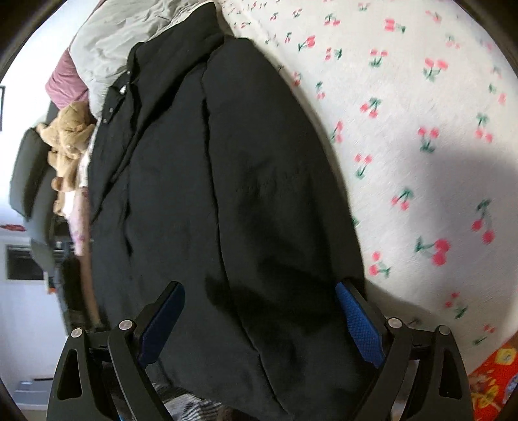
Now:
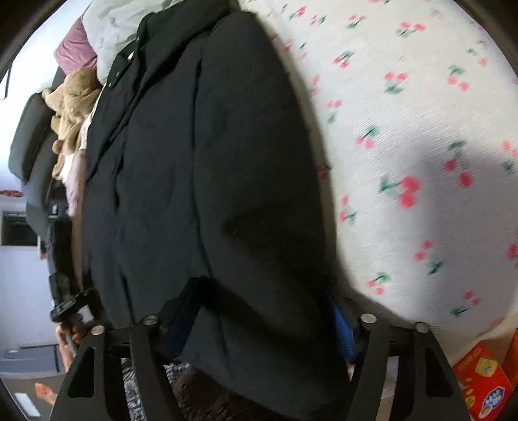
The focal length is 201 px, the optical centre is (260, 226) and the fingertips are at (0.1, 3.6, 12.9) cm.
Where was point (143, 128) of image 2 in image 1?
[147, 171]
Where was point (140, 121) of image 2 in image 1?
[143, 164]
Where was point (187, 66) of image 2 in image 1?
[188, 103]
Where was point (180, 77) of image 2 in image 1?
[181, 115]
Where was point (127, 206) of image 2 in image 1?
[141, 254]
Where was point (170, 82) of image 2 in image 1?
[170, 121]
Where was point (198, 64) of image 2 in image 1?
[204, 104]
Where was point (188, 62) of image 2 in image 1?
[188, 98]
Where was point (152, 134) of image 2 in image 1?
[159, 179]
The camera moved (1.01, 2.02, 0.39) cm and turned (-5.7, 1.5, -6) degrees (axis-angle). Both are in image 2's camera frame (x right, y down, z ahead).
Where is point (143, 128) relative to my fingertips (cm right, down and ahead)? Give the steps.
Match in image 1: (147, 171)
Lens distortion: too large to triangulate
Depth by eye ≈ 21.3 cm
Right of the camera ≈ -15.7 cm
Down from the camera ≈ -13.2 cm
Offset = (right, down, depth) − fingertips = (-15.7, -13.2, 21.3) − (0.1, 3.6, 12.9) = (-15.8, -16.8, 8.4) cm
Is that point where the fingertips would close? no
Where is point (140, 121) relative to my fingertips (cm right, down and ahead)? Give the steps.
Match in image 1: (143, 164)
Lens distortion: too large to triangulate
Depth by eye ≈ 22.0 cm
Right of the camera ≈ -17.0 cm
Down from the camera ≈ -15.0 cm
Offset = (right, down, depth) − fingertips = (-17.0, -15.0, 22.0) − (0.1, 3.6, 12.9) = (-17.1, -18.6, 9.1) cm
Is that point where the fingertips would close? no
